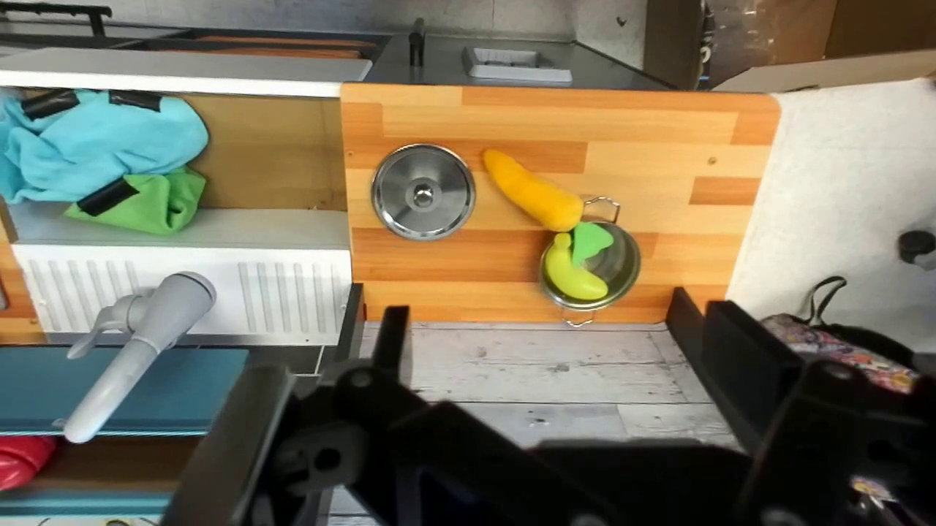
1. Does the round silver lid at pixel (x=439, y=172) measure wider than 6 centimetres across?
yep
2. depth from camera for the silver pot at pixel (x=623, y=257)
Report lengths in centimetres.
around 51.9 centimetres
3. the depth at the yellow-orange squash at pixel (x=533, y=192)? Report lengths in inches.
around 18.3 inches
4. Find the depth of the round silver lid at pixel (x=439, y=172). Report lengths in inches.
around 19.3 inches
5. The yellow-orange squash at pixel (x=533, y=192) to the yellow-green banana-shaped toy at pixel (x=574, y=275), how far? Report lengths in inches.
around 3.7 inches
